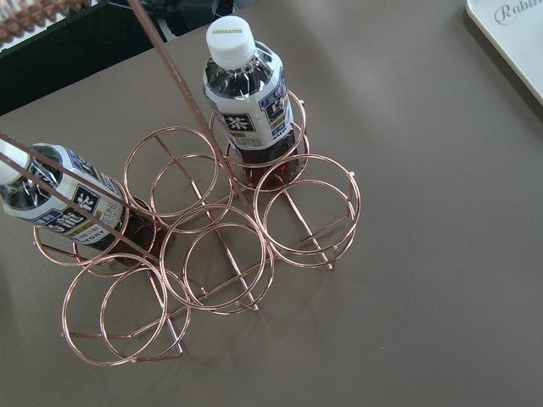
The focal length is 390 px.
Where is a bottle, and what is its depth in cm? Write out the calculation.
Pixel: (243, 78)
Edges: (205, 97), (284, 81)
Size in pixels = √((284 - 205)² + (97 - 81)²) = 81 px
True size ≈ 6.0 cm
Depth = focal length × true size / size in pixels = 390 × 6.0 / 81 = 28.9 cm
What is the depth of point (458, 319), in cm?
38.4
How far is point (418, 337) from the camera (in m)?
0.38
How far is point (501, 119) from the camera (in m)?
0.45
